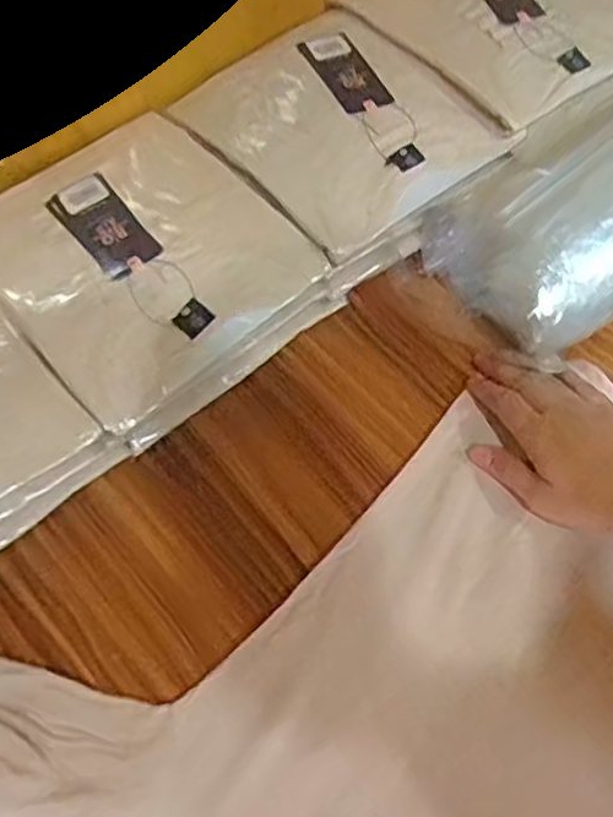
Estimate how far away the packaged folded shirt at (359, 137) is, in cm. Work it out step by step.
Edges: (168, 108), (510, 143)
True span ≈ 30.1 cm
Span in the image = √((510 - 168)² + (143 - 108)²) = 344 px
Focal length ≈ 750 px
Distance = focal length × true span / span in the image = 750 × 30.1 / 344 = 65.6 cm
